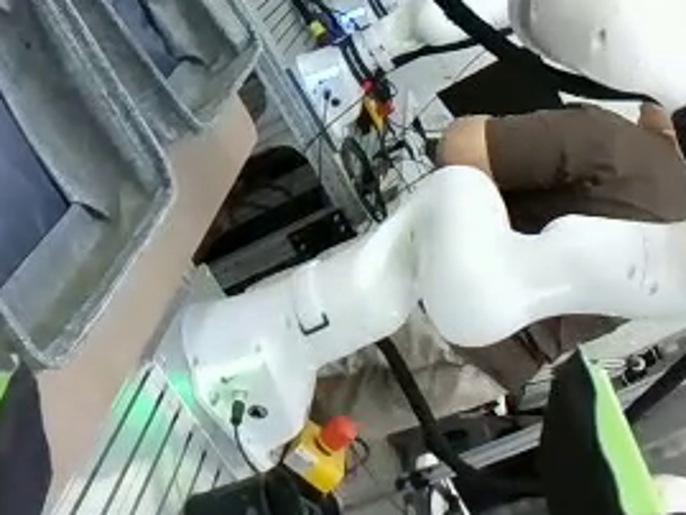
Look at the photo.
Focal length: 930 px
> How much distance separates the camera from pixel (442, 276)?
~93.5 centimeters
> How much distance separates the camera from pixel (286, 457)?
~114.4 centimeters
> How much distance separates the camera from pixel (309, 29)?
~242.3 centimeters
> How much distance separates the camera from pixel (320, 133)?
~209.6 centimeters
